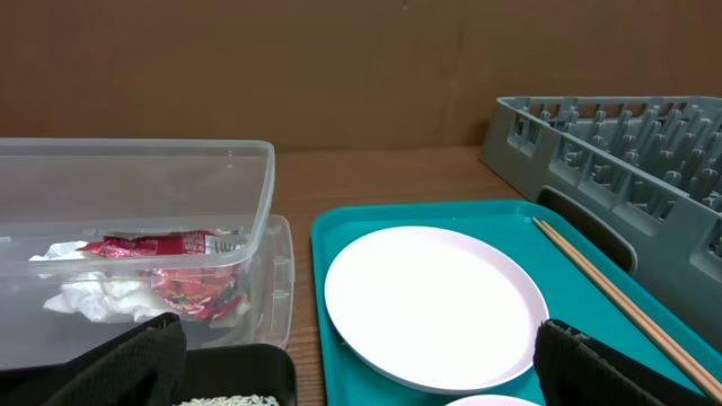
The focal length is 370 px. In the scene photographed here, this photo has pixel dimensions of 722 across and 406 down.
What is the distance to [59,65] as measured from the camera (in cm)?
48.3

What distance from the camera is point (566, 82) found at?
657 millimetres

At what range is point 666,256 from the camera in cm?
34.0

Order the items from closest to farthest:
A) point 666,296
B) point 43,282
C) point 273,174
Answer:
1. point 43,282
2. point 273,174
3. point 666,296

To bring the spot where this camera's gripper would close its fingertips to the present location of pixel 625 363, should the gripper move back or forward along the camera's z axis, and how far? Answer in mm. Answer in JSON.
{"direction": "back", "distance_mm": 27}

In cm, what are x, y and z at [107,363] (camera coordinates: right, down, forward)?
(-4.7, 3.0, 6.7)

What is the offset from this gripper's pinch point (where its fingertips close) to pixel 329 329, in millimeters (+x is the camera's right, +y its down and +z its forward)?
(-25, 64, 189)

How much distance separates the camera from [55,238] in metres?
0.371

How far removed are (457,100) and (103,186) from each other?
0.522 m

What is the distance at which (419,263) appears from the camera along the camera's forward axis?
0.365 m

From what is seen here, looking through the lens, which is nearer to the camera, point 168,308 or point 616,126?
point 168,308

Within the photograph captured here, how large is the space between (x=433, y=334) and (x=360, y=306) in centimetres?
6.4

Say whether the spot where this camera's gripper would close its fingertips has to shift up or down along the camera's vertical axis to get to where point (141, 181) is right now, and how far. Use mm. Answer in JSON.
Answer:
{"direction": "up", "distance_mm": 57}

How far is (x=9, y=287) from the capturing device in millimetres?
215

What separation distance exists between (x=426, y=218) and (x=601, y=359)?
378 mm

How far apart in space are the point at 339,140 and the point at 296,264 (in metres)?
0.302

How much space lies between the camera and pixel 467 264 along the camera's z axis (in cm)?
36.7

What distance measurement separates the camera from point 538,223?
44.5 centimetres

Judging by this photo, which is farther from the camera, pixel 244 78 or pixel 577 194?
pixel 244 78

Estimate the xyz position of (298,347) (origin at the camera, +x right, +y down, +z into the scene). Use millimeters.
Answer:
(-50, 110, 281)

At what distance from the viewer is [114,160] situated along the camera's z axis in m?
0.346

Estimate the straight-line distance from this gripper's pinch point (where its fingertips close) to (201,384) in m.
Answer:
0.191

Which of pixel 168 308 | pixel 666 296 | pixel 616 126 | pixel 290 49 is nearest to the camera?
pixel 168 308

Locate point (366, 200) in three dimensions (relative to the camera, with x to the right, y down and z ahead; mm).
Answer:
(4, -6, 485)

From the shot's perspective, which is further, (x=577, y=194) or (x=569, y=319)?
(x=577, y=194)

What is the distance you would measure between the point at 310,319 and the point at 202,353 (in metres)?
0.099

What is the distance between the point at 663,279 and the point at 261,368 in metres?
0.367
